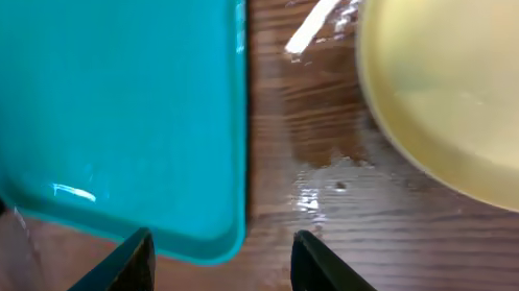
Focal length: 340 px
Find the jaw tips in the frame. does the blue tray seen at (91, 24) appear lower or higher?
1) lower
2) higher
2)
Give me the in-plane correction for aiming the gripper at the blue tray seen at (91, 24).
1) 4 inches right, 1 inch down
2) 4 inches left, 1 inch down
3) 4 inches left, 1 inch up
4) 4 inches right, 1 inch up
3)
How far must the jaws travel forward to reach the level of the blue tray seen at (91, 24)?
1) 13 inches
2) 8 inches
2)
